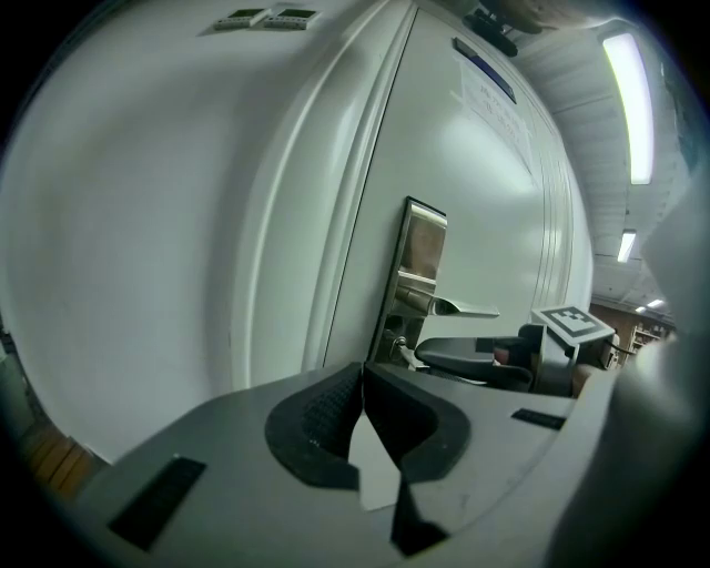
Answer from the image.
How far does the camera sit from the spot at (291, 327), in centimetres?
17.4cm
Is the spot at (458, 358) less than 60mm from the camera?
no
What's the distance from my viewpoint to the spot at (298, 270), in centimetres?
16.7cm
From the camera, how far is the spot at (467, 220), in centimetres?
24.1cm
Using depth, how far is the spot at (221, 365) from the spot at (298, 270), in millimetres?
150mm
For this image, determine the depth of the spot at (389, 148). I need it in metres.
0.187m
